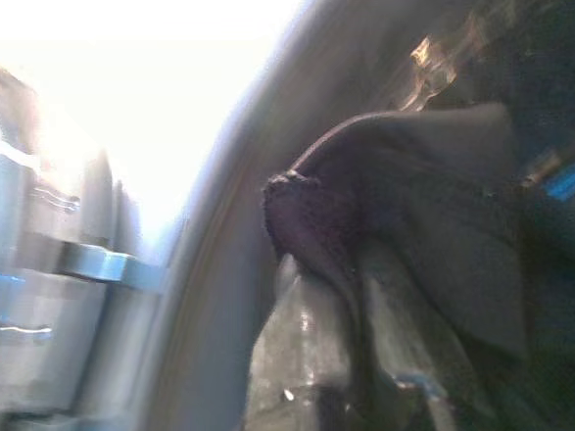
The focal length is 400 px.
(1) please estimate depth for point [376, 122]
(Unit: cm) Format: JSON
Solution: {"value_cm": 7.8}
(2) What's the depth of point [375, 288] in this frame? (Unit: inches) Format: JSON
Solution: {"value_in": 2.5}
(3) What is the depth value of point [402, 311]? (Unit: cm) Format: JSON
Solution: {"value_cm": 6.1}
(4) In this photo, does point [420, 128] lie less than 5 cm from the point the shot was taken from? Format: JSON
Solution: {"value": false}
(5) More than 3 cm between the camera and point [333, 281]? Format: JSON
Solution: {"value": true}
